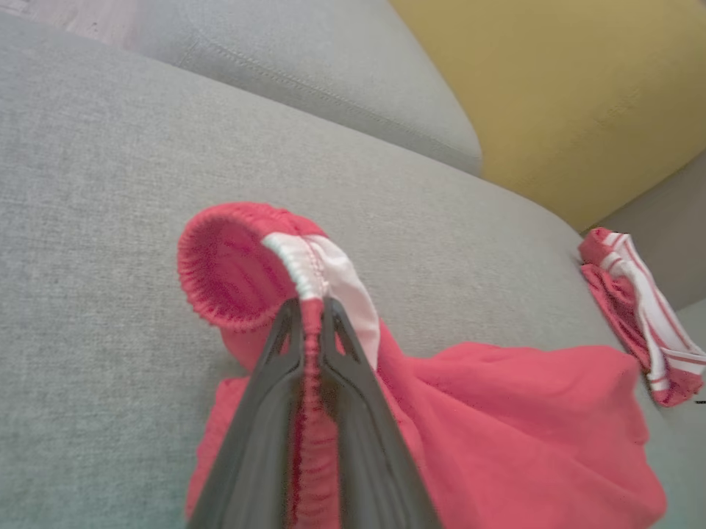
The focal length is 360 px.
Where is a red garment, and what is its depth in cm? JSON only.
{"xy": [649, 329], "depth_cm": 35.6}
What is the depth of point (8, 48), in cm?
19.0
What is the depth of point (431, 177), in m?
0.364
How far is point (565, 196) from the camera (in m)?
0.671
